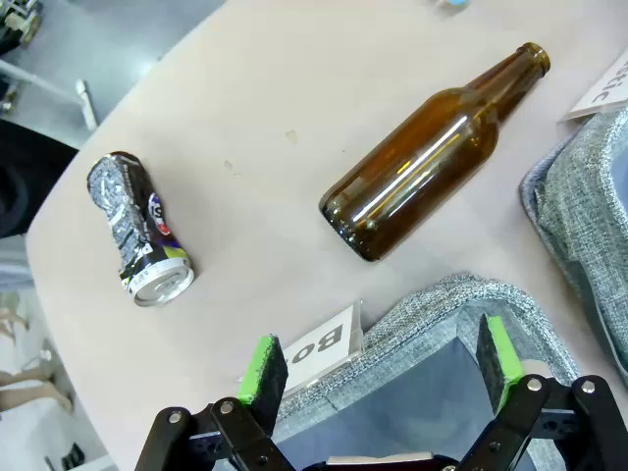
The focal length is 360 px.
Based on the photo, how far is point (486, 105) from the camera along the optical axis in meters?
0.187

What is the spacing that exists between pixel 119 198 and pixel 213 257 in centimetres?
9.2

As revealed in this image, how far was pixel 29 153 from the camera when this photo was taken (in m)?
0.526

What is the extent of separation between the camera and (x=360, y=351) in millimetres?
175

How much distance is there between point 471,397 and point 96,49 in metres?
2.214

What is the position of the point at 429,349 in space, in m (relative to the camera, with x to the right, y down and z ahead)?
(0.077, 0.072, 0.220)

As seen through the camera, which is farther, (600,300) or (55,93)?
(55,93)

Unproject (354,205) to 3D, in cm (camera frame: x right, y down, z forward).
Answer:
(2.3, -2.0, 20.0)

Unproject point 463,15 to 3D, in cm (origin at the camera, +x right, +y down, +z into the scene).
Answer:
(12.5, -18.8, 23.5)

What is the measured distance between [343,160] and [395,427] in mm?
197

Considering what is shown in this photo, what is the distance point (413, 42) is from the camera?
0.246m

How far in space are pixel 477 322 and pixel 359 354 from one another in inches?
3.66

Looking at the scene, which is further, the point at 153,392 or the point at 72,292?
the point at 72,292

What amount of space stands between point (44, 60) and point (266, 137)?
2.630 metres

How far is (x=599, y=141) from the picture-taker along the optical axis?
0.119m

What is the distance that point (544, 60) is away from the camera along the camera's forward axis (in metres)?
0.186

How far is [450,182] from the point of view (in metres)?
0.196

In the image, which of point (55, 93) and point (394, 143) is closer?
point (394, 143)

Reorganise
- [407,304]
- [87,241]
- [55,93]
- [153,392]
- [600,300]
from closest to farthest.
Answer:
1. [600,300]
2. [407,304]
3. [153,392]
4. [87,241]
5. [55,93]

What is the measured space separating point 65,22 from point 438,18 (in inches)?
108.51

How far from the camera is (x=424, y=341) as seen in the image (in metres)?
0.220

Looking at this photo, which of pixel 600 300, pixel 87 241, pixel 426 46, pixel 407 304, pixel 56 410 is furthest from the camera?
pixel 56 410

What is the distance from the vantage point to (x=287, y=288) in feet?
0.851
